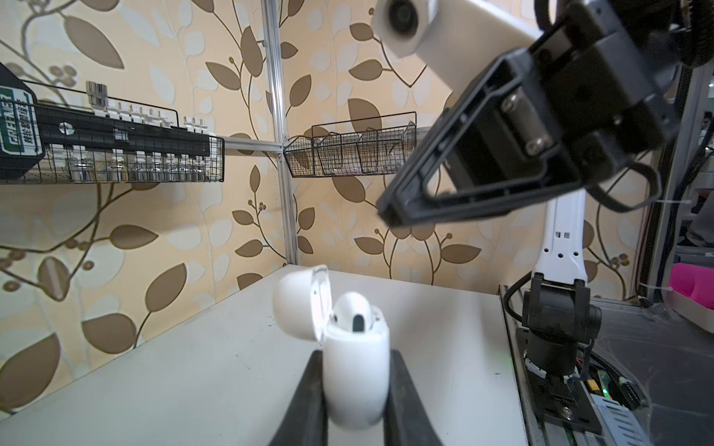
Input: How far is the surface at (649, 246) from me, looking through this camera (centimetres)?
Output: 54.8cm.
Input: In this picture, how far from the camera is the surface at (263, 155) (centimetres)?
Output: Close to 86.1cm.
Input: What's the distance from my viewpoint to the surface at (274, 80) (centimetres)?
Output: Depth: 87.6cm.
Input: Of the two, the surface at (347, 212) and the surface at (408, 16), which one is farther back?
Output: The surface at (347, 212) is the farther one.
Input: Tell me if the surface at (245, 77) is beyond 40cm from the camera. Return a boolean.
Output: true
